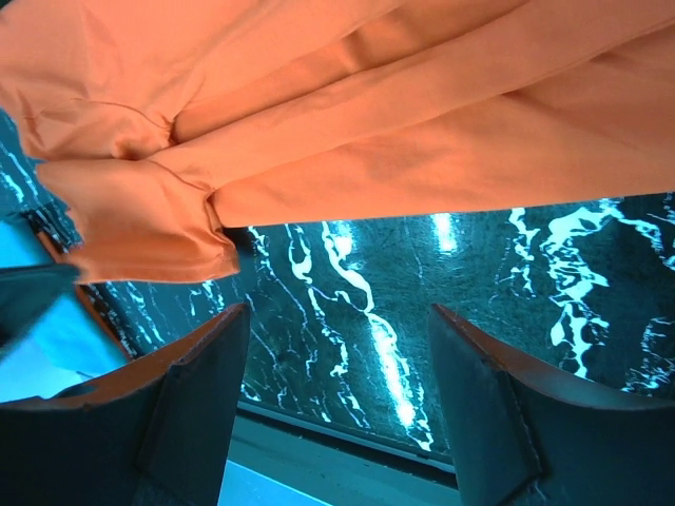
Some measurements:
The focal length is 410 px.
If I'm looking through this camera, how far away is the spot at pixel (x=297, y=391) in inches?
16.2 inches

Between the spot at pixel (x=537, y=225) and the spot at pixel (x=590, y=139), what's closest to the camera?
the spot at pixel (x=590, y=139)

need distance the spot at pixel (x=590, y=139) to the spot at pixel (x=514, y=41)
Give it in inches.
2.0 inches

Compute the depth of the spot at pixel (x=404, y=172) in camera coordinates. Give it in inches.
8.4 inches

